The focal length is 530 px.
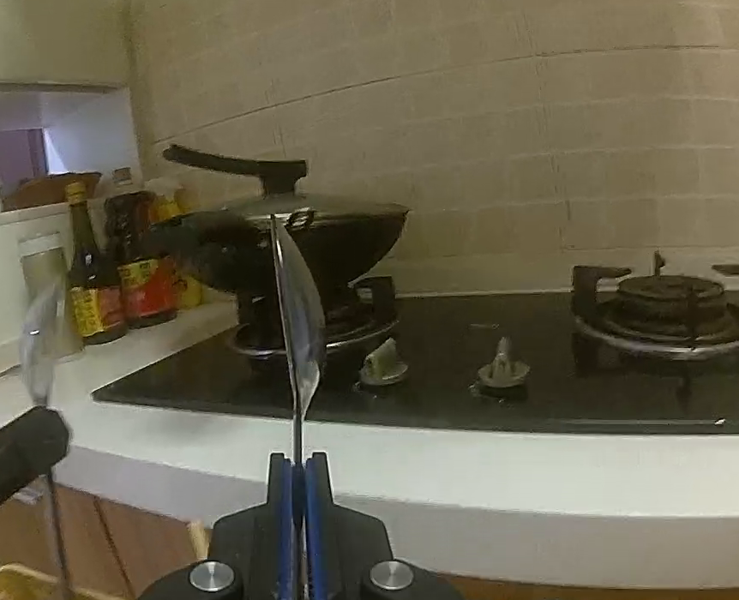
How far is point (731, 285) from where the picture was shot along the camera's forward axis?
458 mm

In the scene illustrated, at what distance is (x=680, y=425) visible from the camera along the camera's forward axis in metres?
0.296

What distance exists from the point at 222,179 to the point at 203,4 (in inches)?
14.62

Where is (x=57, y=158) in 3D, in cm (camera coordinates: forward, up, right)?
(110.1, 36.9, -75.2)

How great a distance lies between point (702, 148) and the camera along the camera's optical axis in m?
0.658

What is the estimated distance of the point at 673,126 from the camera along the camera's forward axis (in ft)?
2.195

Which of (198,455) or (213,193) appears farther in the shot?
(213,193)

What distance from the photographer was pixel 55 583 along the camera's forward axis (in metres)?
0.167

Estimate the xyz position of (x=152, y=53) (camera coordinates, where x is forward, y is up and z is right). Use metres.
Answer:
(0.965, 0.536, -0.439)

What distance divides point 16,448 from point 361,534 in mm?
103

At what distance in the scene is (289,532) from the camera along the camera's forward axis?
0.088m

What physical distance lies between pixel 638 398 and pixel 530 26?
2.022 feet

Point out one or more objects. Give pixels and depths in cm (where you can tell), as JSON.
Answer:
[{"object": "black glass gas hob", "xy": [471, 379]}, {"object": "black lidded wok", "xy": [325, 235], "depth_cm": 51.7}]

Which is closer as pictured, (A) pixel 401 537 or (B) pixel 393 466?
(A) pixel 401 537

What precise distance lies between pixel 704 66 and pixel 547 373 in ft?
1.953

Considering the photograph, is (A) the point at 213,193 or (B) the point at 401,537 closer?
(B) the point at 401,537

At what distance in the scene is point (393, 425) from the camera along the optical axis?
0.367 m

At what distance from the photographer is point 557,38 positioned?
2.309ft
